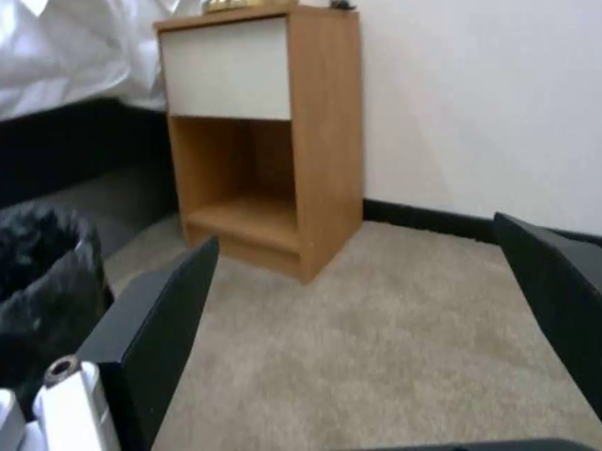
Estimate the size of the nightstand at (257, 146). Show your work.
True size: about 48.7 cm
Edges: (172, 152), (362, 139)
Size in pixels = sqrt((362 - 172)^2 + (152 - 139)^2) = 190 px
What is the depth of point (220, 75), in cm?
73.9
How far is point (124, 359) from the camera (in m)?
0.078
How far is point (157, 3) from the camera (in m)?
0.902
